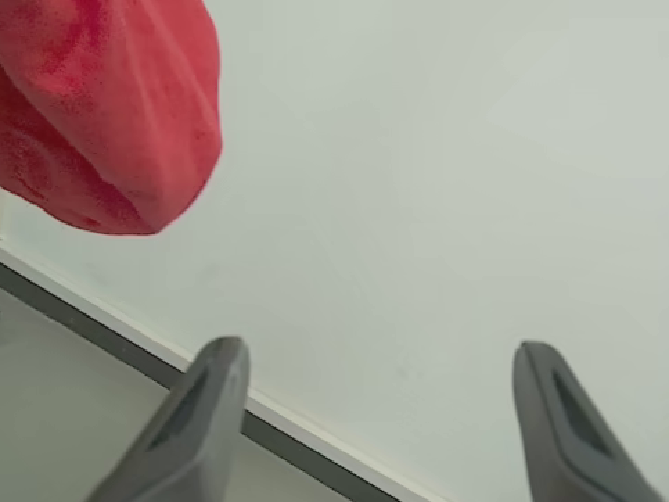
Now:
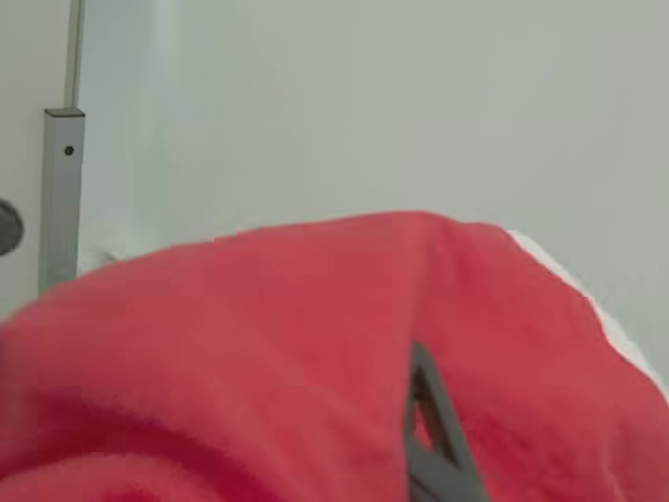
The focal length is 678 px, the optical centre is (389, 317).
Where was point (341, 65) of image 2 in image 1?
out of view
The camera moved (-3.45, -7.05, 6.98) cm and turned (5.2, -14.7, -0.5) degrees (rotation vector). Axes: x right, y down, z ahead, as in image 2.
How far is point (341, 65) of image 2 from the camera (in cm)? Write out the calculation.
In image 1: out of view, so can't triangulate
Estimated depth: about 57.3 cm
